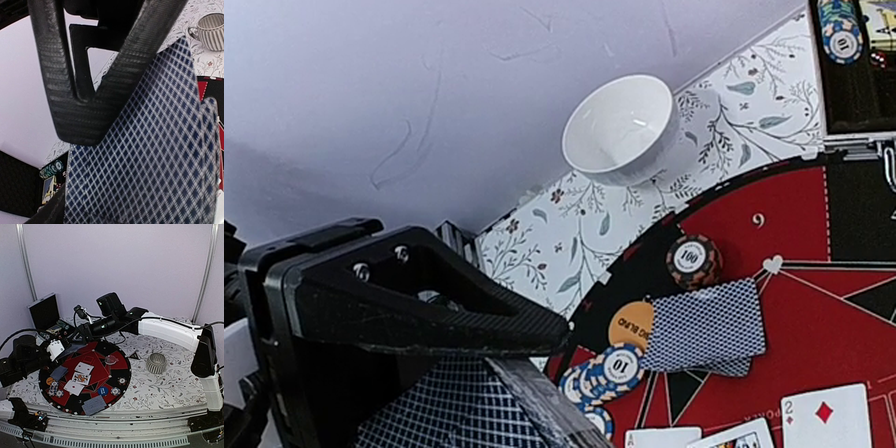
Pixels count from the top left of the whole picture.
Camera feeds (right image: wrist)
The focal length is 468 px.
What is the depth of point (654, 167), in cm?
40.6
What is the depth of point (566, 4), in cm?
44.5
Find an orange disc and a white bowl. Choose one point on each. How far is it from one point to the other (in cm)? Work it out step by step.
Orange disc: pixel (633, 326), depth ≈ 37.3 cm
White bowl: pixel (621, 128), depth ≈ 45.1 cm
Gap in the image plane ≈ 18.4 cm
Depth gap = 45.1 - 37.3 = 7.8 cm
Distance = √(gap in the image plane² + depth gap²) = √(18.4² + 7.8²) = 20.0 cm
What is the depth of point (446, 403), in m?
0.132
